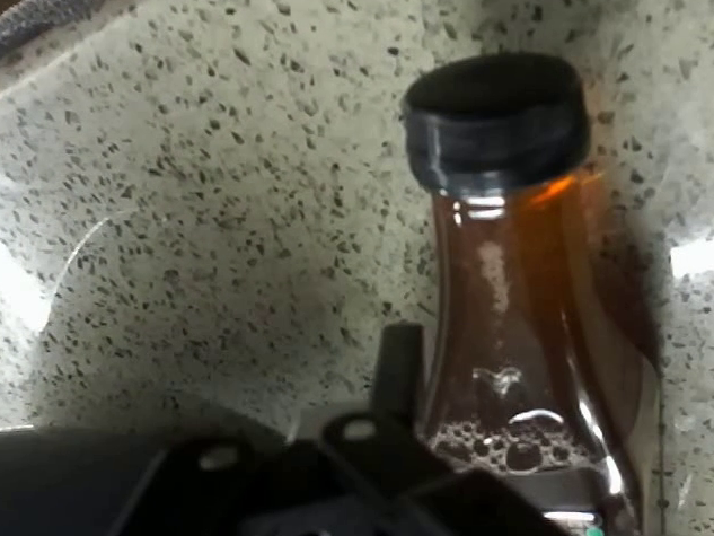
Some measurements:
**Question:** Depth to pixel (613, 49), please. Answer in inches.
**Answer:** Around 7.7 in

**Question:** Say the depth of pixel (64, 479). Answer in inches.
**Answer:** Around 10.7 in

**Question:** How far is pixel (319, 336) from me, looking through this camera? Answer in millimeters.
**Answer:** Around 284 mm

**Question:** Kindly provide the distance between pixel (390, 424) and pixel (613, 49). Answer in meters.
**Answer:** Around 0.119 m

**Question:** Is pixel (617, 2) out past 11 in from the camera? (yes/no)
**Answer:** No

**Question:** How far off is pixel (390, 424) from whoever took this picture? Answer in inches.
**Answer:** Around 4.8 in

